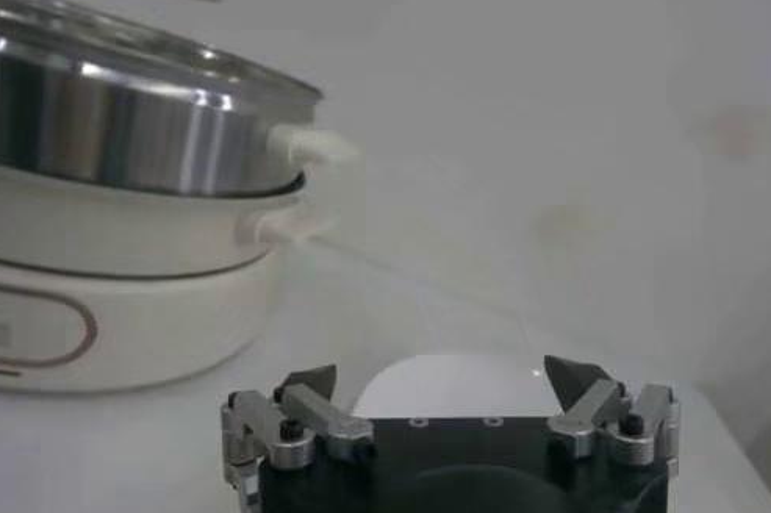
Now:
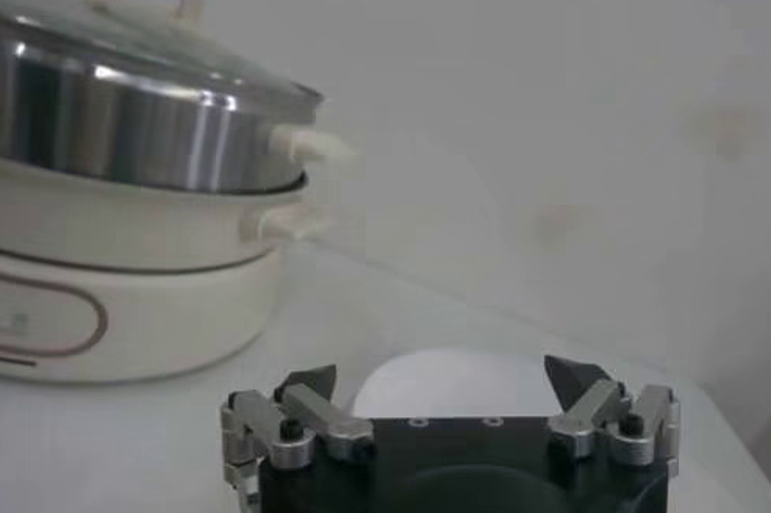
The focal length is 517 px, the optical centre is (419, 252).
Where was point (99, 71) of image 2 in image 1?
[85, 68]
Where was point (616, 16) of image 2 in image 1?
[622, 12]
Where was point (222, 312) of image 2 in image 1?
[217, 317]
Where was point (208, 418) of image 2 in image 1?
[205, 422]
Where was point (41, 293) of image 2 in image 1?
[26, 301]
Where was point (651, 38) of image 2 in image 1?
[657, 35]
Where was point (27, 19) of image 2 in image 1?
[7, 13]
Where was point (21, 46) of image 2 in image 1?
[1, 42]
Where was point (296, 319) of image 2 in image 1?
[292, 321]
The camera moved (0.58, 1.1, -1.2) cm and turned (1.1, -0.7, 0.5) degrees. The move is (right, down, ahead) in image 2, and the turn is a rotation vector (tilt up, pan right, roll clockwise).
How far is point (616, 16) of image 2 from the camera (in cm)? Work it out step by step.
Same point in image 1: (622, 12)
Lens distortion: small
With the camera's turn undone = (622, 12) rotated by (-1.1, 0.7, -0.5) degrees = (625, 21)
Parallax in x = 625 - 616 = 9 px, too small to triangulate
Estimated depth ≈ 60.9 cm
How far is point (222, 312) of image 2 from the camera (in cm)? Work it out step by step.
Same point in image 1: (217, 317)
Lens distortion: small
With the camera's turn undone = (217, 317) rotated by (-1.1, 0.7, -0.5) degrees = (224, 329)
Parallax in y = 329 - 312 = 17 px
Pixels from centre = 329 - 252 = 77 px
Depth = (focal length × move down - pixels from centre × move ahead) / parallax = (517 × 1.1 - 77 × (-1.2)) / 17 = (568.7 - (-92.4)) / 17 = 661.1 / 17 = 38.9 cm
